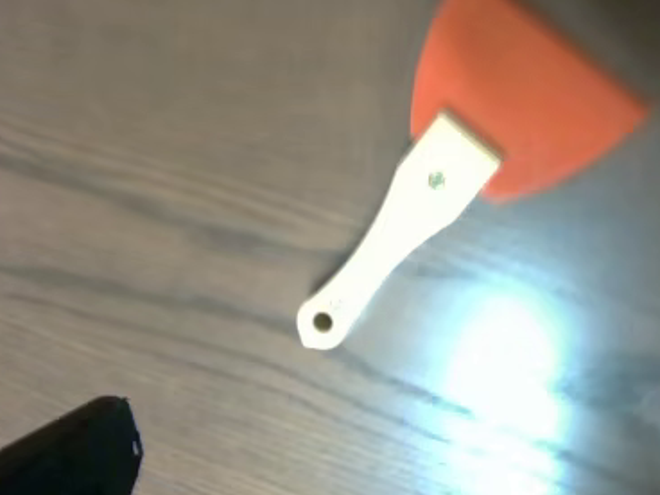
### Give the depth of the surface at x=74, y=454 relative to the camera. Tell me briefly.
Approximately 8.5 cm.

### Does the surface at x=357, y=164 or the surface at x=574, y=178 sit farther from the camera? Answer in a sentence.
The surface at x=357, y=164 is further.

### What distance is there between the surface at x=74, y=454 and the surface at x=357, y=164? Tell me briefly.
Around 21.0 cm.

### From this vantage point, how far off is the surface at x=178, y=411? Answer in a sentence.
I'd estimate 35.0 cm.

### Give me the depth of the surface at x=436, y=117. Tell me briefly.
About 24.5 cm from the camera.

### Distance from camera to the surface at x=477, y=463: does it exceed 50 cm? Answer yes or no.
no

